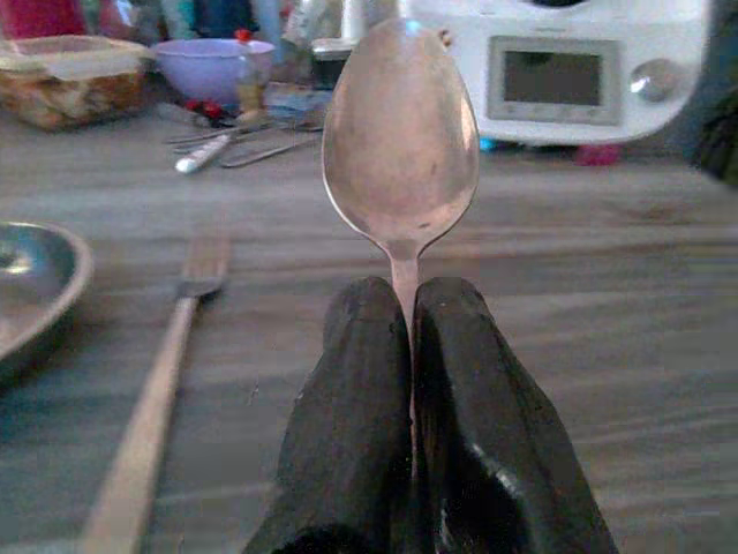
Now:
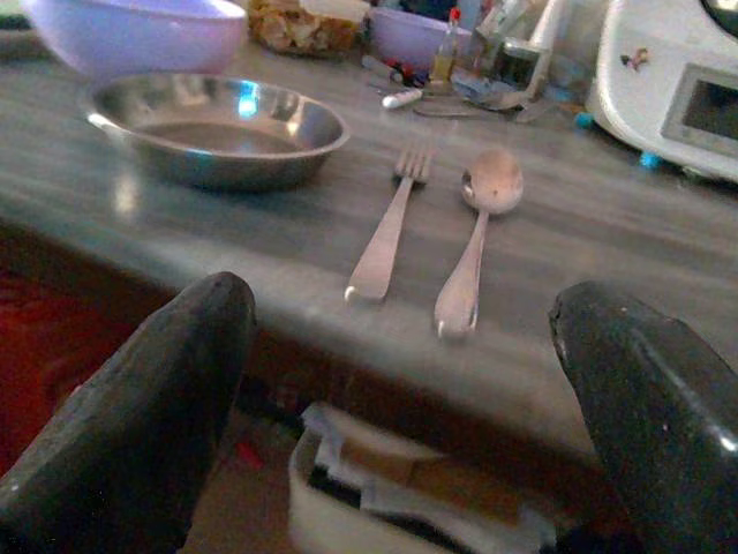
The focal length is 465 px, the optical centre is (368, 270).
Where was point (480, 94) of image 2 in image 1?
[302, 112]
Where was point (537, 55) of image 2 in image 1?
[349, 54]
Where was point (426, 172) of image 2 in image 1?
[222, 269]
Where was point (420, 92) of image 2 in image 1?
[226, 137]
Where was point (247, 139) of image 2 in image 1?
out of view
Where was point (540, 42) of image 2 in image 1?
[349, 37]
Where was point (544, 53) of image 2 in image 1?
[355, 51]
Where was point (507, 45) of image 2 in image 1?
[315, 50]
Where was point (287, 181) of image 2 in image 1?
[5, 381]
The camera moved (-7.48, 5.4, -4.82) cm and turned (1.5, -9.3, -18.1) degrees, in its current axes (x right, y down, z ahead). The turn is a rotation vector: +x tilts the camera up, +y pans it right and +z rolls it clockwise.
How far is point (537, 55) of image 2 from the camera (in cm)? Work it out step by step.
Match in image 1: (349, 54)
Lens distortion: small
Corrected for the turn = (349, 54) rotated by (-1.5, 9.3, 18.1) degrees = (490, 81)
Shift in x = 490 - 537 = -47 px
Pixels from centre = 490 - 368 = 122 px
Depth = (focal length · move right - pixels from centre · move ahead) / shift = (465 · (-7.48) - 122 · (-4.82)) / (-47) = (-3478.2 - (-588.04)) / (-47) = -2890.16 / (-47) = 61.5 cm
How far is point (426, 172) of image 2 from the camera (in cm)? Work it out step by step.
Match in image 1: (222, 269)
Lens distortion: small
Corrected for the turn = (222, 269) rotated by (-1.5, 9.3, 18.1) degrees = (306, 249)
Shift in x = 306 - 426 = -120 px
Pixels from centre = 306 - 368 = -62 px
Depth = (focal length · move right - pixels from centre · move ahead) / shift = (465 · (-7.48) - (-62) · (-4.82)) / (-120) = (-3478.2 - 298.84) / (-120) = -3777.04 / (-120) = 31.5 cm
